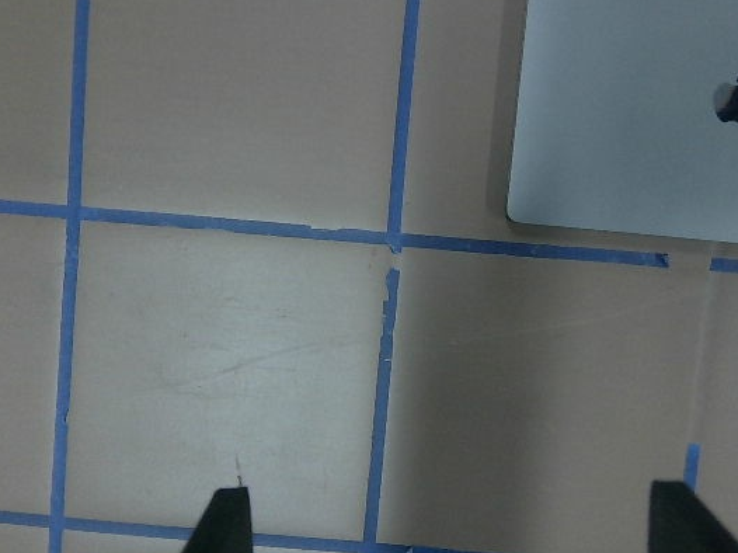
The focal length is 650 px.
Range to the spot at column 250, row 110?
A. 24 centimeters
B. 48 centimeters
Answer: B
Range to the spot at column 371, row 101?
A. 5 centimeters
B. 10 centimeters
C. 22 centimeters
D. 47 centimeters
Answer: D
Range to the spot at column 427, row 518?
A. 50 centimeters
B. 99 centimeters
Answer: A
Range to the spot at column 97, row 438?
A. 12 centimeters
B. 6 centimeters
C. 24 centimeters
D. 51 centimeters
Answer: D
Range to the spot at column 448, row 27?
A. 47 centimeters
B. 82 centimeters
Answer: A
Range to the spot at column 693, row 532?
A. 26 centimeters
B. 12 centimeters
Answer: B
